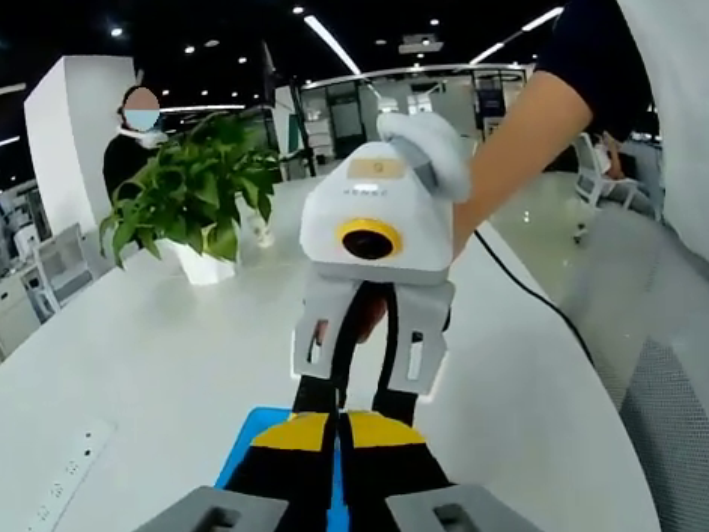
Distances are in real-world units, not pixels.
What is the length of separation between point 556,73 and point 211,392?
1.643 feet

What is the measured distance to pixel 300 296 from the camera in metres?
0.54

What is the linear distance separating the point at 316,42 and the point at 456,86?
2701mm

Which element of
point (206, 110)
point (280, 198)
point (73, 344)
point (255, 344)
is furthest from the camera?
point (206, 110)

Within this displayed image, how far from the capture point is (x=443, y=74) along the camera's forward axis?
16.460 feet

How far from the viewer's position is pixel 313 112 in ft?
17.87

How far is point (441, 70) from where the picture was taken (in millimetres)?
4989

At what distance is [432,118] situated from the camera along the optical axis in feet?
0.46

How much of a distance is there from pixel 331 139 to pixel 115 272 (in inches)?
211.57

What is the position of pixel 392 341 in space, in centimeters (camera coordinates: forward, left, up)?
(16.7, -2.1, -4.0)

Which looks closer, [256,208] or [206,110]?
[256,208]

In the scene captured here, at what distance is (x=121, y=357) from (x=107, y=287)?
0.47 meters

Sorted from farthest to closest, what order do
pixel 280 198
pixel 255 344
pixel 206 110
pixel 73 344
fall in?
pixel 206 110, pixel 280 198, pixel 73 344, pixel 255 344

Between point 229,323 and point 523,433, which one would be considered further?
point 229,323

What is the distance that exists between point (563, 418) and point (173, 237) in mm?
608

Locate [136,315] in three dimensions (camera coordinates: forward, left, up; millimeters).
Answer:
(548, 455, -104)

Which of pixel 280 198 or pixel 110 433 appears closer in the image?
pixel 110 433

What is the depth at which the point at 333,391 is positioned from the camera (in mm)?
159

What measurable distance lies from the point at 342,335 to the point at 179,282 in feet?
2.12

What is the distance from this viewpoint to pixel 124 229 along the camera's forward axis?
46.2 centimetres

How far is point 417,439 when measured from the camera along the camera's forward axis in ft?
0.28

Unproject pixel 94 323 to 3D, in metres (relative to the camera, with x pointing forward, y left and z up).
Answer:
(0.544, 0.597, -0.132)

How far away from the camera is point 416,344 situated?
0.529ft
